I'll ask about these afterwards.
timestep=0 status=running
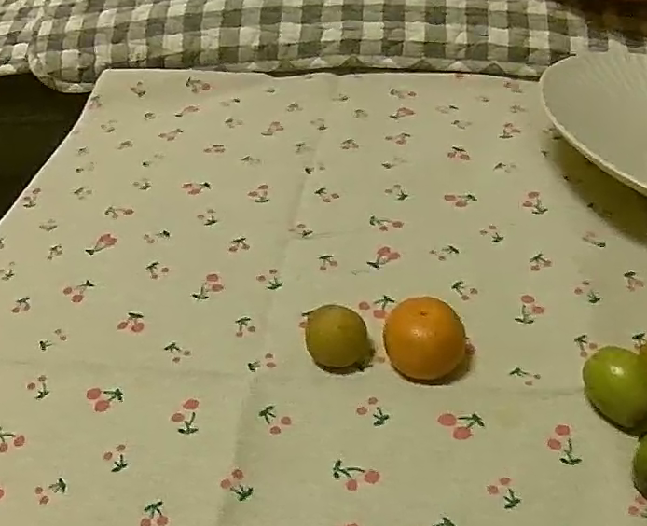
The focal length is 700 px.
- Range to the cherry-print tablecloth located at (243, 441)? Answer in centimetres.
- ~27 cm
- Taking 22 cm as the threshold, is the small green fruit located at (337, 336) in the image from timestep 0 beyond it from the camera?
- yes
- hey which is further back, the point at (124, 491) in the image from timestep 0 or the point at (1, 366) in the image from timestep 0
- the point at (1, 366) in the image from timestep 0
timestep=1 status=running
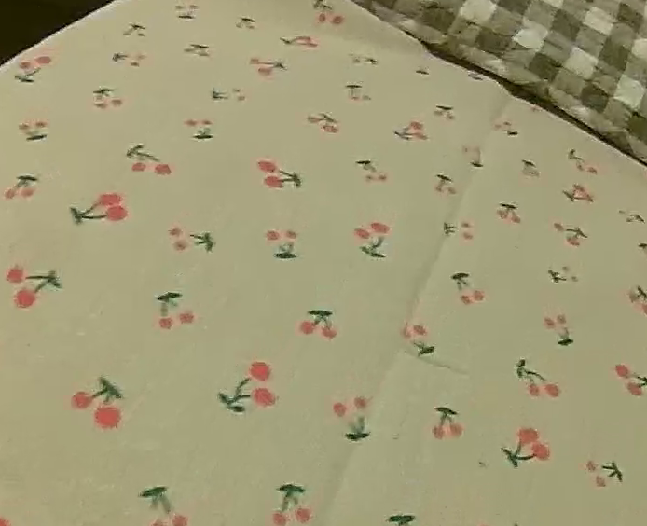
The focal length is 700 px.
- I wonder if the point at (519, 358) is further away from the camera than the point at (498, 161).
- no
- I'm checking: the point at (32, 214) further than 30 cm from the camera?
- no
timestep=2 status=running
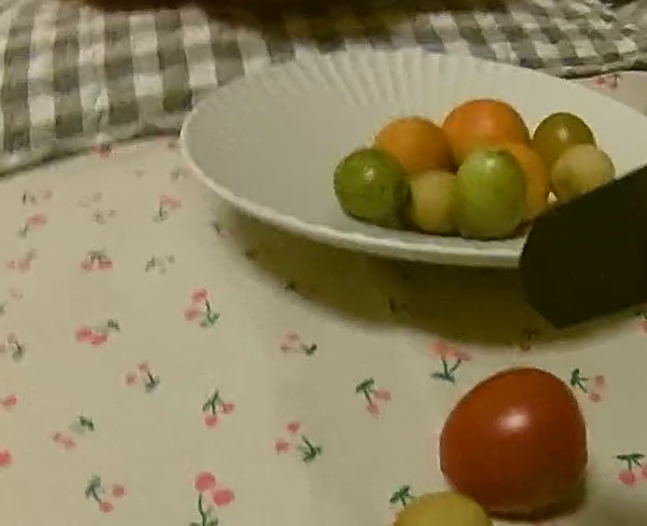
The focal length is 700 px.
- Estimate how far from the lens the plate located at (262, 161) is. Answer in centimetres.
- ~29 cm
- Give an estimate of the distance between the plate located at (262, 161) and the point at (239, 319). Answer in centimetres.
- ~8 cm
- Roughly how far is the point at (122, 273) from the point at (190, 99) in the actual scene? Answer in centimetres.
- ~14 cm
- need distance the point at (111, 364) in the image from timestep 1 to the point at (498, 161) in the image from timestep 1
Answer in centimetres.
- ~20 cm
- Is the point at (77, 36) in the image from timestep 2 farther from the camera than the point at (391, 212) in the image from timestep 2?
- yes
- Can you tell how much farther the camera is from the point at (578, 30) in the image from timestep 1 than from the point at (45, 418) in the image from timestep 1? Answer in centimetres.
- ~19 cm
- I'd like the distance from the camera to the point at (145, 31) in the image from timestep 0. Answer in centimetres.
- ~53 cm
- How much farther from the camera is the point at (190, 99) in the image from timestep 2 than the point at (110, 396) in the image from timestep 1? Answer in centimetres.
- 21 cm
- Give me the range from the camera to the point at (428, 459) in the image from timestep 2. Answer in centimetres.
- ~19 cm
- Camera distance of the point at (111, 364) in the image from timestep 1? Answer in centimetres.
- ~18 cm
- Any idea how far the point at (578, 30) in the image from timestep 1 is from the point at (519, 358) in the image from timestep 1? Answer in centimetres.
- ~22 cm
